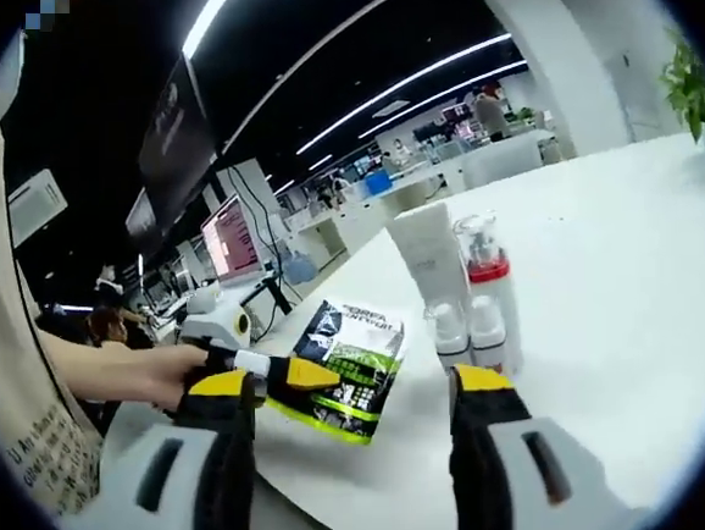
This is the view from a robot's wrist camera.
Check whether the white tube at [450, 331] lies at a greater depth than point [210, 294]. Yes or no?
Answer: no
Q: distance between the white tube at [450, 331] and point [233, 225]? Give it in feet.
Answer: approx. 2.2 ft
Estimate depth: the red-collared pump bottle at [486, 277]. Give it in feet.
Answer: approx. 0.6 ft
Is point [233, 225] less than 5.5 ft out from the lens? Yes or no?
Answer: yes
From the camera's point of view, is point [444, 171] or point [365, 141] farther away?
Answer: point [365, 141]
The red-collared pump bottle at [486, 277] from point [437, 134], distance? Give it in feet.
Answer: approx. 17.1 ft
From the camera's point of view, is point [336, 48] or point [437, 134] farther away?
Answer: point [437, 134]
